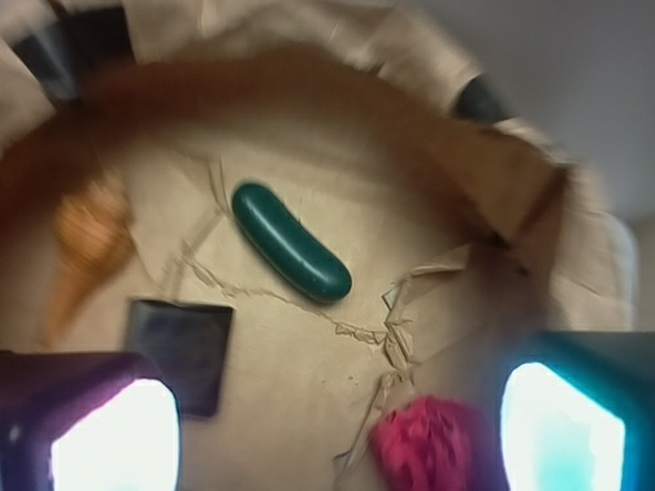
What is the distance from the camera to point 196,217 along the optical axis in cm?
25.3

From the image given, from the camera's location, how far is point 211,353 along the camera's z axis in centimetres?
21.4

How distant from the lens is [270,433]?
23.1cm

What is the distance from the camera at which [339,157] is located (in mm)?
273

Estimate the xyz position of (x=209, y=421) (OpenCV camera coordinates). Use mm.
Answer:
(-62, 93, 226)

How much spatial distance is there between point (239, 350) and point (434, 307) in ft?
0.387

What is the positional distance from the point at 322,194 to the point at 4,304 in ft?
0.620

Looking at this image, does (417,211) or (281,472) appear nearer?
(281,472)

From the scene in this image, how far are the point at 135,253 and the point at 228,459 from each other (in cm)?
12.2

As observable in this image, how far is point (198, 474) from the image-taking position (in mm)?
217

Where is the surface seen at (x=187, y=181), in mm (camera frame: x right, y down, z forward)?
(-85, -39, 258)

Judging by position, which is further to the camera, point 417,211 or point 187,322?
point 417,211

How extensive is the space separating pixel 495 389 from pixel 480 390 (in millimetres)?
11

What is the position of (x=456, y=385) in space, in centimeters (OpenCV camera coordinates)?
(7.5, 8.1, 25.2)

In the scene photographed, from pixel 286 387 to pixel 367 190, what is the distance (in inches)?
5.15

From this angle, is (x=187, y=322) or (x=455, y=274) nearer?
(x=187, y=322)

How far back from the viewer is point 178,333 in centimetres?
21.2

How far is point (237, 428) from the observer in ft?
0.748

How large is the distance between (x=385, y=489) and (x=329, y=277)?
118 mm

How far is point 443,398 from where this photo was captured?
24.5 centimetres

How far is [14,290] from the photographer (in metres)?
0.216
